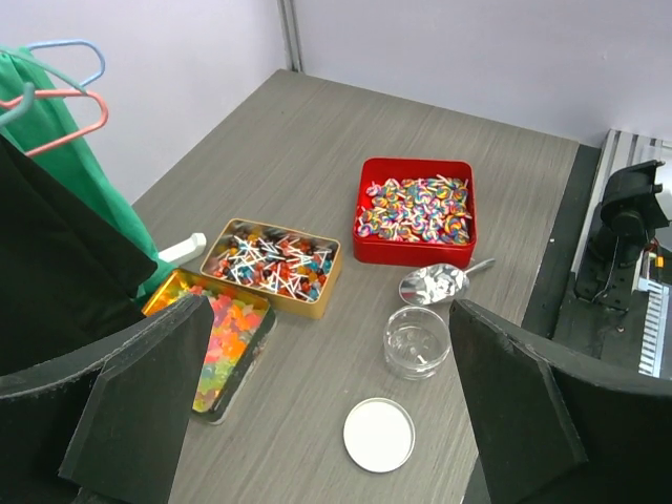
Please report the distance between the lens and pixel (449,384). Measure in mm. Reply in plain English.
Maybe 534 millimetres.

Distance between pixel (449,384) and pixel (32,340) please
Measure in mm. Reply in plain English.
That's roughly 462 millimetres.

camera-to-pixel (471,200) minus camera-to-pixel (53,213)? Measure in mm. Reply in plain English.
I'd say 309 millimetres.

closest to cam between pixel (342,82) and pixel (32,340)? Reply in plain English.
Pixel (32,340).

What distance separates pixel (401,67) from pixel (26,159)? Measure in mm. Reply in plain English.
The distance is about 773 millimetres.

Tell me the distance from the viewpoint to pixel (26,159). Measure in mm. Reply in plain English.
I'd say 321 millimetres.

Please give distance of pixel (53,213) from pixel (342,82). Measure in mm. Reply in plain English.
They're about 807 millimetres apart.

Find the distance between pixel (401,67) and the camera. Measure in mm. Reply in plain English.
901 millimetres, roughly.

